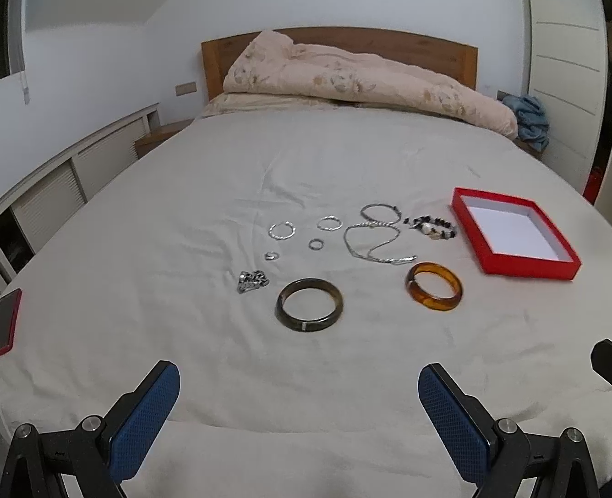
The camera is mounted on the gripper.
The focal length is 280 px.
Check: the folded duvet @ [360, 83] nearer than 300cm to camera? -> yes
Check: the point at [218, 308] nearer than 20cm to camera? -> no
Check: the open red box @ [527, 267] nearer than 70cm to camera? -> yes
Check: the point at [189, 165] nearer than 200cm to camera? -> yes
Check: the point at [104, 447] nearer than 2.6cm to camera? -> no
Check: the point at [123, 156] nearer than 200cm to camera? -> yes
